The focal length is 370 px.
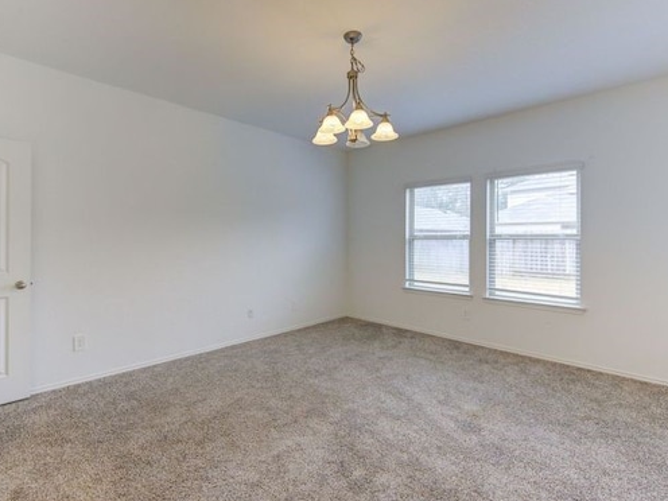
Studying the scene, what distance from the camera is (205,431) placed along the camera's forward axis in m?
2.39

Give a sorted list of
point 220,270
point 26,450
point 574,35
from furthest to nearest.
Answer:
1. point 220,270
2. point 574,35
3. point 26,450

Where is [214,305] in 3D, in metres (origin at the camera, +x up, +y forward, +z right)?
(-0.60, 4.07, -1.34)

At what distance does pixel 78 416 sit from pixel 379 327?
3520 millimetres

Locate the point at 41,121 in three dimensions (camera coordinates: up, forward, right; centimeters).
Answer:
(104, 278, -236)

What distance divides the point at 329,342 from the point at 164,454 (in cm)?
246

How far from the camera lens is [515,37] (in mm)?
2545

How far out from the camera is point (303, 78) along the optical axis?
309 centimetres

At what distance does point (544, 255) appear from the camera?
4009 mm

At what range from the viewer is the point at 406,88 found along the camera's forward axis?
333cm

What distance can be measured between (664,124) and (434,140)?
6.90ft

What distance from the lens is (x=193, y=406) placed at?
8.97 feet

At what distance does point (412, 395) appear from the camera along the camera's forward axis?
3.06 m

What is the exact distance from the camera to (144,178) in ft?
11.2

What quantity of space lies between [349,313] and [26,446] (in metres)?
4.18

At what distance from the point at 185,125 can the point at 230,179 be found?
76 centimetres

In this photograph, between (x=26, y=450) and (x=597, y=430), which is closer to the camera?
(x=26, y=450)

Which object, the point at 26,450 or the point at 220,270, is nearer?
the point at 26,450

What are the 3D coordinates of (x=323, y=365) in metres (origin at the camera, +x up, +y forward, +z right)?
(-1.11, 3.66, -0.11)

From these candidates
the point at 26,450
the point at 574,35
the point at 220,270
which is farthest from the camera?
the point at 220,270

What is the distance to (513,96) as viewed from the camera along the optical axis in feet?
11.8

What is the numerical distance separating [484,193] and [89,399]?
430 centimetres

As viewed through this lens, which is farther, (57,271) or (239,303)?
(239,303)
